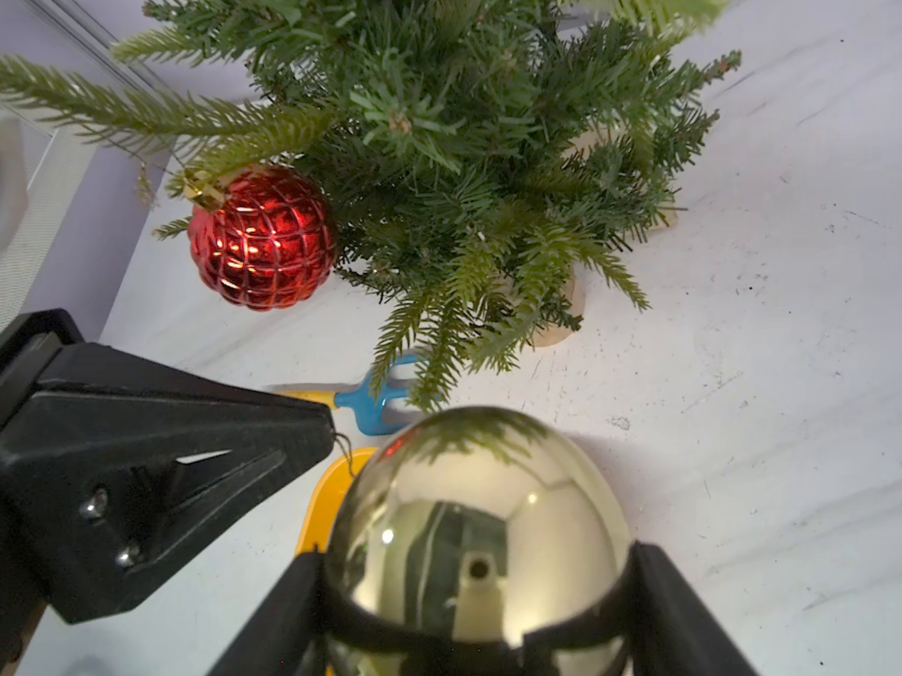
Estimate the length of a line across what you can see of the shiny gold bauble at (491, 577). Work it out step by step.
Actual span ≈ 5.0 cm
Edges: (325, 577), (621, 577)
Span in the image = 621 − 325 = 296 px
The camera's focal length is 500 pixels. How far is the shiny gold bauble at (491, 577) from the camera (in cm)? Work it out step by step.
Distance from the camera = focal length × actual span / span in the image = 500 × 5.0 / 296 = 8.4 cm
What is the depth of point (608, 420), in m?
0.413
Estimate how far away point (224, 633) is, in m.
0.461
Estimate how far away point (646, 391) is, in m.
0.410
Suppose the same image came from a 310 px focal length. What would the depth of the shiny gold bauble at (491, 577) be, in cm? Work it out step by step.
Distance from the camera = focal length × actual span / span in the image = 310 × 5.0 / 296 = 5.2 cm
